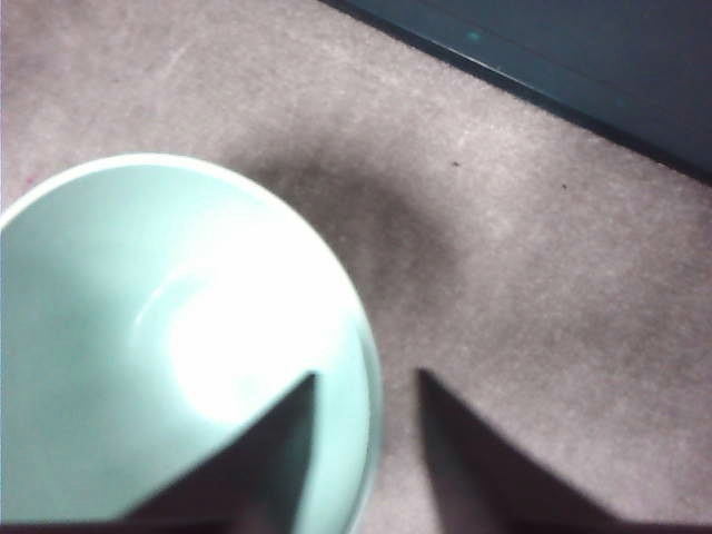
For alignment with the teal bowl seen at 171,297, the direction of travel is left.
The distance from the camera to the teal bowl seen at 171,297 is 170 millimeters.
